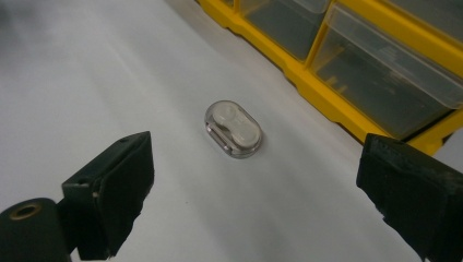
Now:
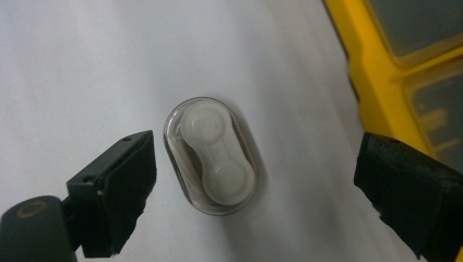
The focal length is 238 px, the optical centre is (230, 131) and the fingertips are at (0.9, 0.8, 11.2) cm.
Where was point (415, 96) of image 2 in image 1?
[318, 73]
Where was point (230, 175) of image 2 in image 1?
[246, 130]
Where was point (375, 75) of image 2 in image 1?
[296, 70]
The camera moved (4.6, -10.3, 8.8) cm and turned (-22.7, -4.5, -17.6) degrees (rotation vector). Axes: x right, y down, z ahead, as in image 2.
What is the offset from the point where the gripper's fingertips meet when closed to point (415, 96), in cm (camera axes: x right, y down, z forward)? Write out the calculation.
In image 1: (318, 73)
Lens distortion: small
Corrected for the turn = (318, 73) rotated by (22.7, 4.5, 17.6) degrees = (391, -5)
Parallax in y = -5 - 96 = -101 px
Pixels from centre = -5 - 131 = -136 px
Depth = (focal length · move down - pixels from centre · move ahead) / parallax = (238 · (-10.3) - (-136) · 8.8) / (-101) = (-2451.4 - (-1196.8)) / (-101) = -1254.6 / (-101) = 12.4 cm
Right of the camera ≈ 9.8 cm
Down from the camera ≈ -1.8 cm
Offset = (right, down, depth) - fingertips = (9.8, -1.8, 12.4) - (0.9, 0.8, 11.2) = (8.9, -2.6, 1.2) cm
Between the fingers? no
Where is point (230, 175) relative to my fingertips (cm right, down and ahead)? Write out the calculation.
In image 1: (246, 130)
Lens distortion: small
Corrected for the turn = (246, 130) rotated by (22.7, 4.5, 17.6) degrees = (282, 40)
Parallax in y = 40 - 175 = -135 px
Pixels from centre = 40 - 131 = -91 px
Depth = (focal length · move down - pixels from centre · move ahead) / parallax = (238 · (-10.3) - (-91) · 8.8) / (-135) = (-2451.4 - (-800.8)) / (-135) = -1650.6 / (-135) = 12.2 cm
Right of the camera = (x - centre x) · depth / focal length = (230 - 230) · 12.2 / 238 = 0.0 cm
Down from the camera = (y - centre y) · depth / focal length = (175 - 131) · 12.2 / 238 = 2.3 cm
Offset = (right, down, depth) - fingertips = (0.0, 2.3, 12.2) - (0.9, 0.8, 11.2) = (-0.9, 1.5, 1.0) cm
Between the fingers? maybe
